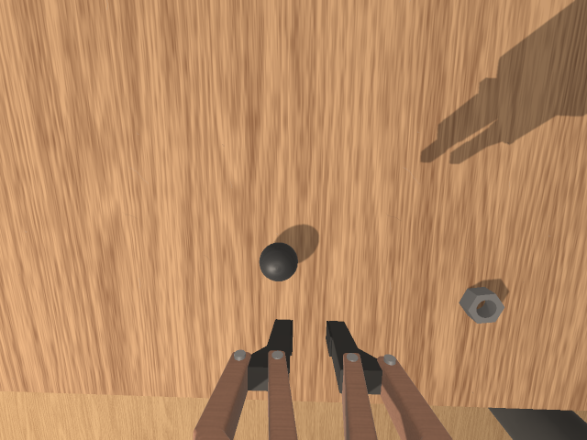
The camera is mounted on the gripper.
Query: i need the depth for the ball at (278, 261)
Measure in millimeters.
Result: The ball at (278, 261) sits about 246 mm away.
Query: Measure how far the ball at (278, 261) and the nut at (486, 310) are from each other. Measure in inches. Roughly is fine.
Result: Close to 9 in.
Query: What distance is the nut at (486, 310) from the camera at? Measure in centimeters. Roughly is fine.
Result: Somewhere near 28 cm.
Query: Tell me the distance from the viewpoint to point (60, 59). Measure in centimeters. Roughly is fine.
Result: Depth: 26 cm.
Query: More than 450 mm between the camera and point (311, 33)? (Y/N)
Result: N
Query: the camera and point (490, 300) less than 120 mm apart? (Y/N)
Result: N
